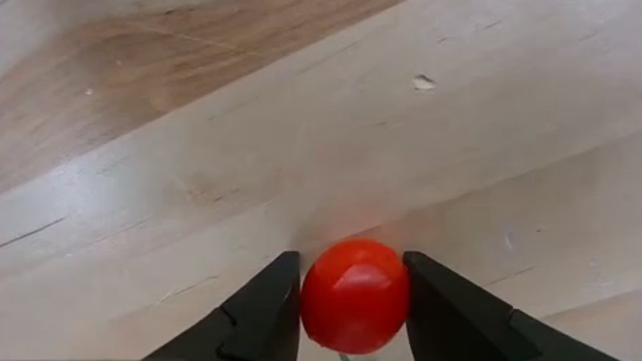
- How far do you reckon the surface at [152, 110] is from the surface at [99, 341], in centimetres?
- roughly 7.2 centimetres
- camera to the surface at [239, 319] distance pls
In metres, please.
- Around 0.069 metres.
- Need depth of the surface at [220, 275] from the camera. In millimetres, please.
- Roughly 109 millimetres.
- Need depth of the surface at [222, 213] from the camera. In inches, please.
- It's roughly 4.0 inches from the lens.
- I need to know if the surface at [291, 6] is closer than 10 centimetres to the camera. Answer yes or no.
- yes
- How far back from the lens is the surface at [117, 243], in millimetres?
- Roughly 105 millimetres.
